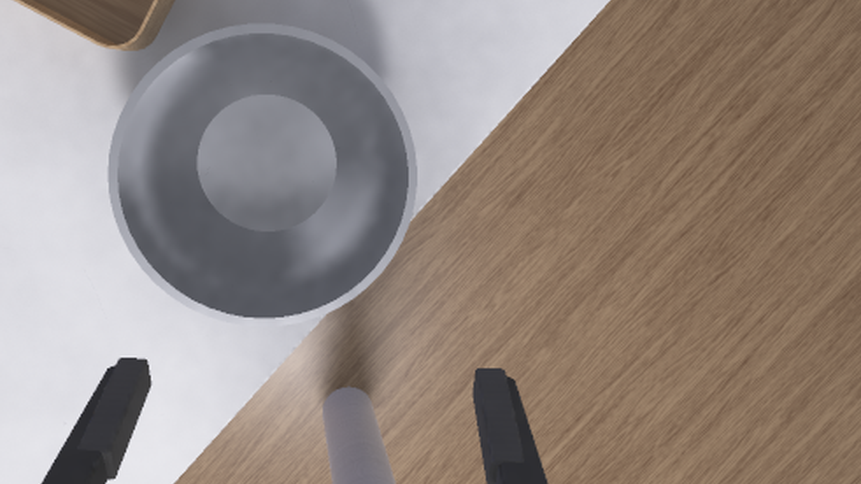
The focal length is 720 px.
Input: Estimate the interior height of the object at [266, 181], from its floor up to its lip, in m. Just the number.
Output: 0.066
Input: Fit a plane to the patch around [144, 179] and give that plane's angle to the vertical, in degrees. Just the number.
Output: 24
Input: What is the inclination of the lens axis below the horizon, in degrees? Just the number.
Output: 72
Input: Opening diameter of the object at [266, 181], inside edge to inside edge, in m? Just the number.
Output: 0.143
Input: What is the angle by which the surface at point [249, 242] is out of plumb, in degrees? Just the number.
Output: 50
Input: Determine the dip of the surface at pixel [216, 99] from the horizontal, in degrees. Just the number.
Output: 40
